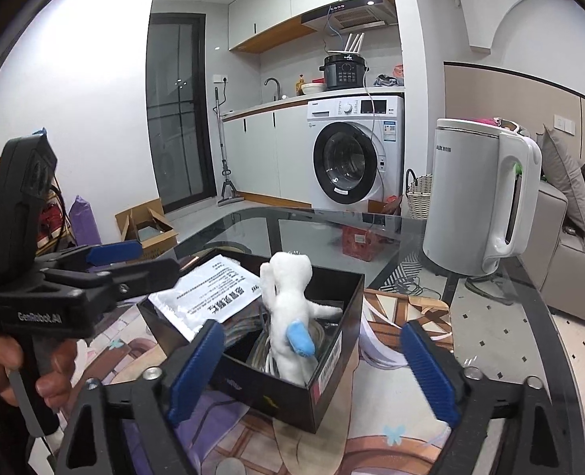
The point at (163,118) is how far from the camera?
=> It's 183.9 centimeters away.
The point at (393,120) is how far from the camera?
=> It's 107.6 centimeters away.
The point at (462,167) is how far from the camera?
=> It's 25.9 centimeters away.
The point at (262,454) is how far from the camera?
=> It's 12.4 centimeters away.
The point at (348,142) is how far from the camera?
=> It's 133.4 centimeters away.
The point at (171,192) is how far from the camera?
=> It's 211.7 centimeters away.
